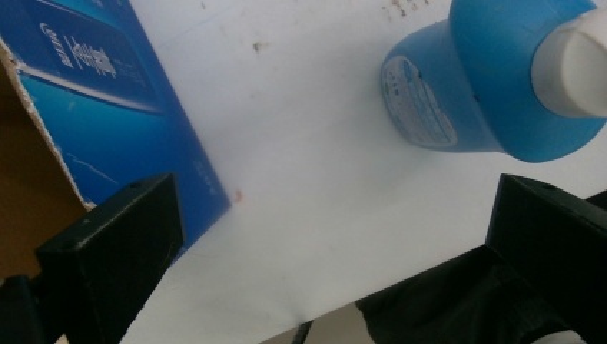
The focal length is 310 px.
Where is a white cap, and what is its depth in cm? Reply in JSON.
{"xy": [570, 59], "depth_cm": 9.3}
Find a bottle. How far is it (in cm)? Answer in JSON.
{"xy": [494, 76], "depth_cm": 11.8}
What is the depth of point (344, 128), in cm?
28.2
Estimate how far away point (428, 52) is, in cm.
16.3
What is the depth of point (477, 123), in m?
0.14
